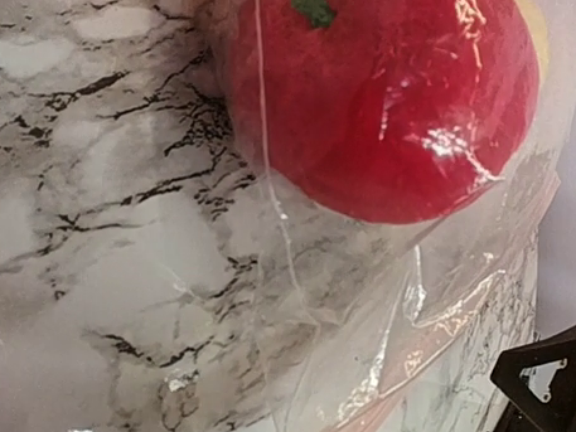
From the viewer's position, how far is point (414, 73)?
0.229ft

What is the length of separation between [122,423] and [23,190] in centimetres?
5.7

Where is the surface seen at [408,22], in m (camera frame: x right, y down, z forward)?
(0.021, -0.035, 0.069)

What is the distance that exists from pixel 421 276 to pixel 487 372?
0.642 feet

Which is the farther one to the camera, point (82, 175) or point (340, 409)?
point (340, 409)

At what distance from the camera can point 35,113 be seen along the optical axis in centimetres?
7.5

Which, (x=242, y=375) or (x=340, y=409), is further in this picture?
(x=340, y=409)

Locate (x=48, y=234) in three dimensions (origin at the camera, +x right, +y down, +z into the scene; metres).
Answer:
(-0.048, 0.003, 0.077)

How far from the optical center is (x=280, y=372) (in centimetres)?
12.8

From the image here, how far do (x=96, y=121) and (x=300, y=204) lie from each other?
7.1cm

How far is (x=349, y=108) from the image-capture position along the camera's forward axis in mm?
76

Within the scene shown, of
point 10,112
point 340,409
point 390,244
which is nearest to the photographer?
point 10,112

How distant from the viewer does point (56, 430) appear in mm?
74

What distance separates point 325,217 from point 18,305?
0.333 feet

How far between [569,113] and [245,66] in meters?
0.575

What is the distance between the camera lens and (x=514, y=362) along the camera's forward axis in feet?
0.527

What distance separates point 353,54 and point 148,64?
1.99 inches

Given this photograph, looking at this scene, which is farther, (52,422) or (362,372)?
(362,372)

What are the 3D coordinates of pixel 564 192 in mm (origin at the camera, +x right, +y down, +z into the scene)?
(393, -41, 521)

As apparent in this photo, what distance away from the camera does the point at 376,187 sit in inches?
3.21

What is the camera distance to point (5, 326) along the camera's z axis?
69 millimetres

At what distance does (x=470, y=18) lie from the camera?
0.069 meters

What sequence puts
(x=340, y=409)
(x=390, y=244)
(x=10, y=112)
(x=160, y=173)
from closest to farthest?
(x=10, y=112), (x=160, y=173), (x=340, y=409), (x=390, y=244)
